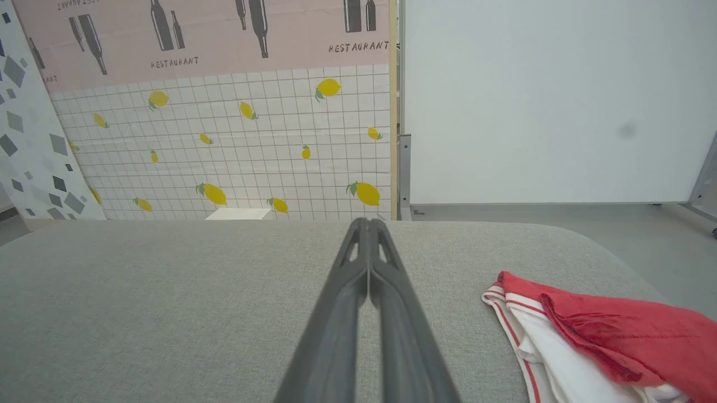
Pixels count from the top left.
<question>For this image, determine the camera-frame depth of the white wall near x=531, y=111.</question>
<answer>about 1.001 m</answer>
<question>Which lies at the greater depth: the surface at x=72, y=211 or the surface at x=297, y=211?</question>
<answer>the surface at x=72, y=211</answer>
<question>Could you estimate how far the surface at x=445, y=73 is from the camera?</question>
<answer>about 0.981 m</answer>
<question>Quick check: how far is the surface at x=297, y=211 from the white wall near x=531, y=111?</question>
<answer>about 0.948 m</answer>
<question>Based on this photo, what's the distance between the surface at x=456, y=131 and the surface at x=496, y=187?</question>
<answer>about 0.294 m</answer>
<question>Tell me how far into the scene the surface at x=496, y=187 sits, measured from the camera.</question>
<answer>about 1.139 m</answer>
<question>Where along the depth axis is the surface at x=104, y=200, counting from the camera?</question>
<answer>about 1.178 m</answer>
